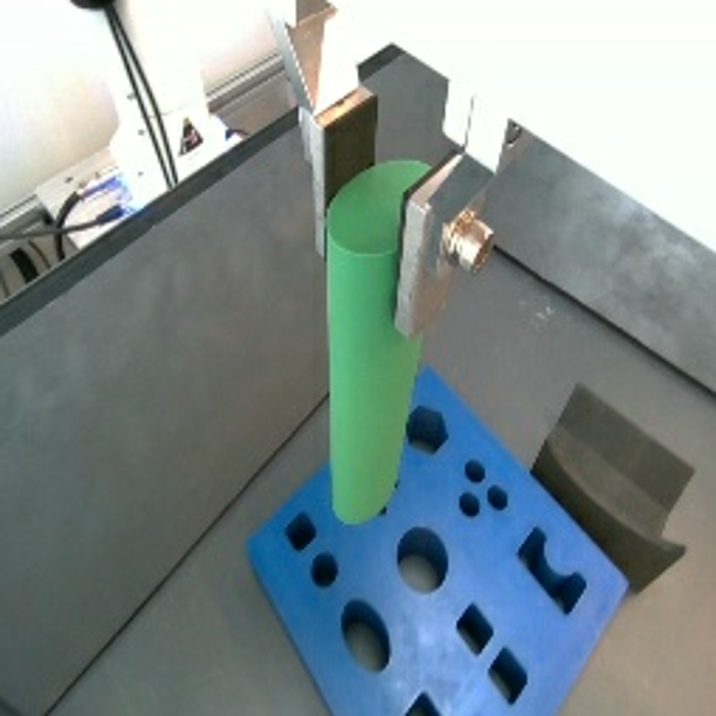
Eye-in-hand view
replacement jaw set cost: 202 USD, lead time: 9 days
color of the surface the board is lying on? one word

Grey

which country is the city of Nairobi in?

Nairobi is in Kenya.

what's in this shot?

A gripper is holding a green cylinder above a blue board with variously shaped holes, next to a dark curved block in a grey-walled enclosure.

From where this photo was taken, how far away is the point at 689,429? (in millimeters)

approx. 491 mm

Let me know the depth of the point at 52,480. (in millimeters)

approx. 354 mm

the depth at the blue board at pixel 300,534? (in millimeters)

approx. 408 mm

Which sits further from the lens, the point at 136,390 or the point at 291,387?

the point at 291,387

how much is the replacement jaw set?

The replacement jaw set costs 202 USD.

